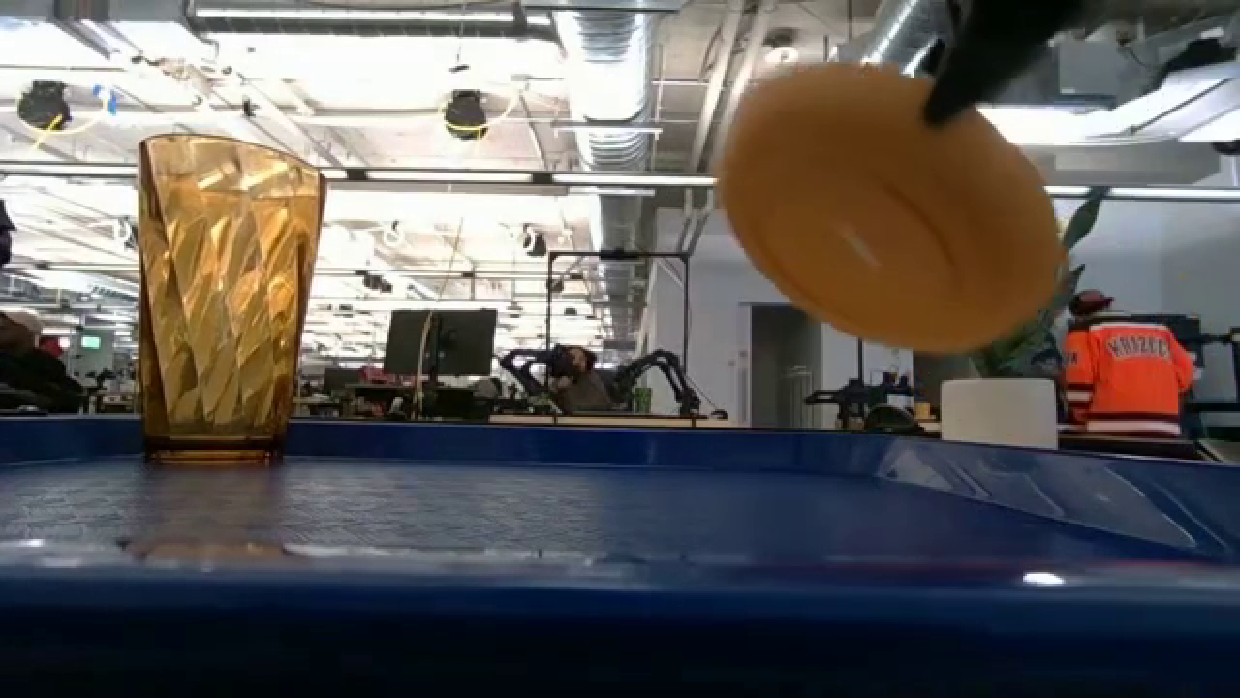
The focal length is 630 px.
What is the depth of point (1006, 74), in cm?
32.5
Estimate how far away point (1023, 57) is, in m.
0.31
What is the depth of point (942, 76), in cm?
31.9
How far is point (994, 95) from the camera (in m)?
0.40
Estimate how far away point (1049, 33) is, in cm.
30.1
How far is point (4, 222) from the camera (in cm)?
40.8
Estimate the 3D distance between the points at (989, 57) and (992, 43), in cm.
0.6
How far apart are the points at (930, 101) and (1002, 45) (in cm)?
3.9
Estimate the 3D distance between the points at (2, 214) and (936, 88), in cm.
57.0
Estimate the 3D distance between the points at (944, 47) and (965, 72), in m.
0.12
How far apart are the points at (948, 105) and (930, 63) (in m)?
0.12
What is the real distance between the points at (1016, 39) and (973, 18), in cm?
2.3
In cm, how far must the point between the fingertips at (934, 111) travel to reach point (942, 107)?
0.5
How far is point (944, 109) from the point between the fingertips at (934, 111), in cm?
0.6
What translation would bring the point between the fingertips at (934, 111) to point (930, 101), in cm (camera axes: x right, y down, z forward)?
-0.4, -0.4, -0.4
